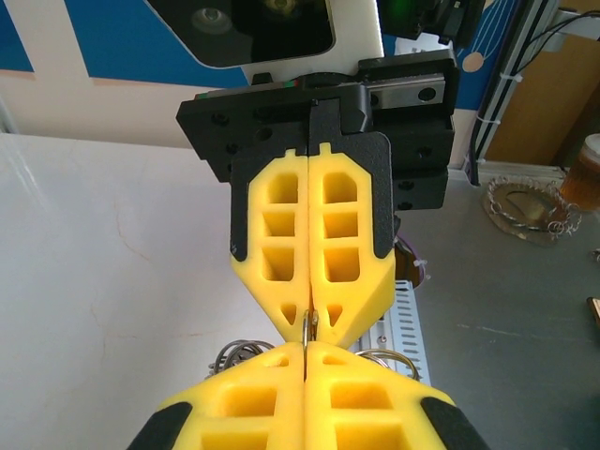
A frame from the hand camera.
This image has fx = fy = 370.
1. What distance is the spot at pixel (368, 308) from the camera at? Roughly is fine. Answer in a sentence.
Looking through the camera, the spot at pixel (368, 308) is about 11 cm away.
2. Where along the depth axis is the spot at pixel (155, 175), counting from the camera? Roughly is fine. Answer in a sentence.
From the lens, the spot at pixel (155, 175) is about 71 cm away.
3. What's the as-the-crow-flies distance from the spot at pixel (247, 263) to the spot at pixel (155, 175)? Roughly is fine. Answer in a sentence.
distance from the spot at pixel (247, 263) to the spot at pixel (155, 175) is roughly 66 cm
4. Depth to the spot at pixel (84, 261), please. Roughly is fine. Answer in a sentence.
The spot at pixel (84, 261) is at a depth of 54 cm.
